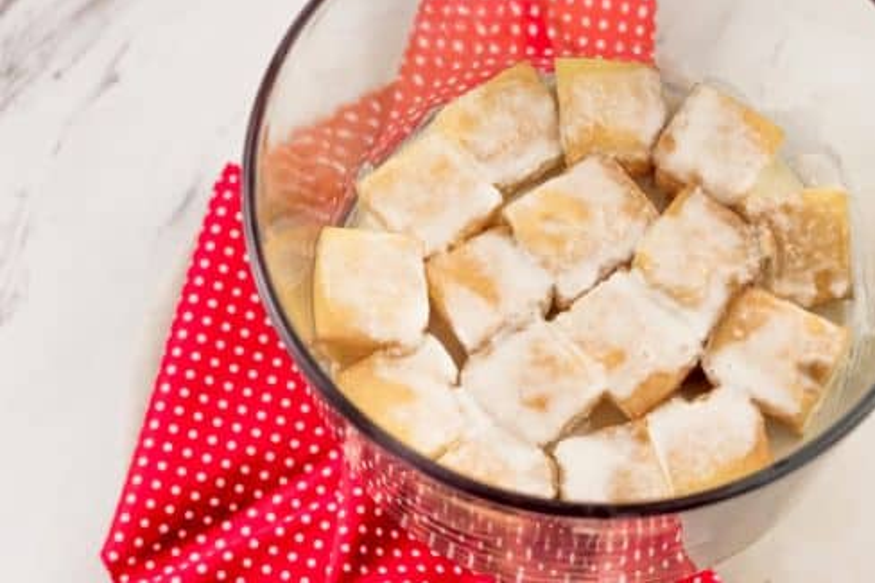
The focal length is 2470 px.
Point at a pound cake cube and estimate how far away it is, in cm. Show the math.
Location: (581, 225)
Endpoints: (535, 257), (637, 185)
Span in pixels = √((637 - 535)² + (257 - 185)²) = 125 px
Physical span ≈ 2.8 cm
Depth = focal length × physical span / span in pixels = 2470 × 2.8 / 125 = 55.3 cm
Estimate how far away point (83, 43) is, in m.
0.638
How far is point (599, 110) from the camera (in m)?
0.571
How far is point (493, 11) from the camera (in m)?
0.600
